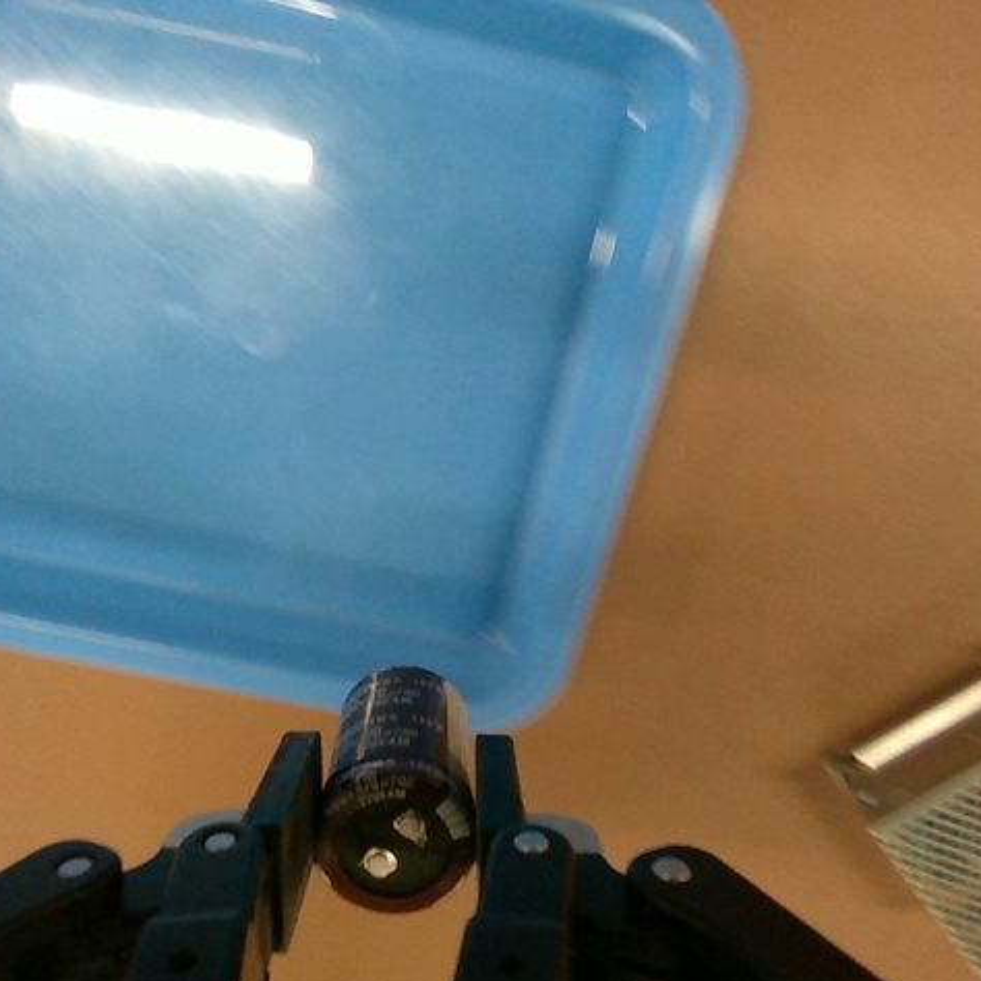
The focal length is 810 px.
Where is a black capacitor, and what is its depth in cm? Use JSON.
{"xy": [392, 783], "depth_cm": 14.4}
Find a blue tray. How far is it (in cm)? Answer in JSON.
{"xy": [90, 311], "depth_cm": 28.6}
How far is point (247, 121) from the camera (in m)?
0.27
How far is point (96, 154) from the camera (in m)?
0.27
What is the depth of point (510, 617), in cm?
32.3
